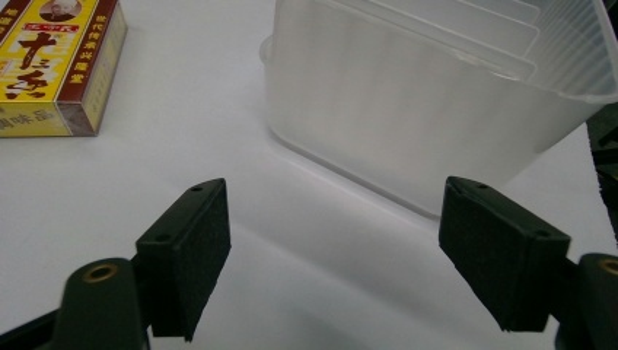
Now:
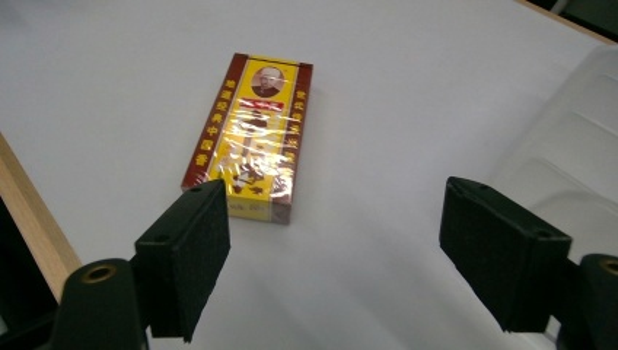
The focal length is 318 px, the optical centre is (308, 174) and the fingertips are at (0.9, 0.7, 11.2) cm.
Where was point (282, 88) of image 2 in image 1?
[78, 14]
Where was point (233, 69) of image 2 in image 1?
[17, 0]
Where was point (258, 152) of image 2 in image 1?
[42, 65]
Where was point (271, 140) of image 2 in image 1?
[60, 54]
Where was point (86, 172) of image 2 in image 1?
out of view
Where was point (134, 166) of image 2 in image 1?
out of view
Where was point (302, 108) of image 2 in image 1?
[101, 29]
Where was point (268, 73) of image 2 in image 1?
[62, 2]
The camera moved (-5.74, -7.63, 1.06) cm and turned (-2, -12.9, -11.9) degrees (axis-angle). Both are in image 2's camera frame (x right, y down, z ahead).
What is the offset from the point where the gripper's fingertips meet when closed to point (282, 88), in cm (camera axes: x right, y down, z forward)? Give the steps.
Same point in image 1: (78, 14)
Lens distortion: small
With the camera's turn undone = (78, 14) rotated by (2, 12.9, 11.9) degrees = (203, -15)
Disparity in y = -15 - 88 = -103 px
Pixels from centre = -15 - 174 = -189 px
Depth = (focal length * move down - pixels from centre * move ahead) / disparity = (318 * (-7.63) - (-189) * 1.06) / (-103) = (-2426.34 - (-200.34)) / (-103) = -2226 / (-103) = 21.6 cm
Right of the camera = (x - centre x) * depth / focal length = (282 - 308) * 21.6 / 318 = -1.8 cm
Down from the camera = (y - centre y) * depth / focal length = (88 - 174) * 21.6 / 318 = -5.8 cm
From the fingertips = (right, down, depth) - fingertips = (-1.8, -5.8, 21.6) - (0.9, 0.7, 11.2) = (-2.7, -6.5, 10.4) cm
Is that point where the fingertips would close? no
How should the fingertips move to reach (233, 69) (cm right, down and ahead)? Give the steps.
Same point in image 1: (17, 0)
Lens distortion: small
With the camera's turn undone = (17, 0) rotated by (2, 12.9, 11.9) degrees = (158, -31)
Disparity in y = -31 - 69 = -100 px
Pixels from centre = -31 - 174 = -205 px
Depth = (focal length * move down - pixels from centre * move ahead) / disparity = (318 * (-7.63) - (-205) * 1.06) / (-100) = (-2426.34 - (-217.3)) / (-100) = -2209.04 / (-100) = 22.1 cm
Right of the camera = (x - centre x) * depth / focal length = (233 - 308) * 22.1 / 318 = -5.2 cm
Down from the camera = (y - centre y) * depth / focal length = (69 - 174) * 22.1 / 318 = -7.3 cm
From the fingertips = (right, down, depth) - fingertips = (-5.2, -7.3, 22.1) - (0.9, 0.7, 11.2) = (-6.1, -8.0, 10.9) cm
Is that point where the fingertips would close? no
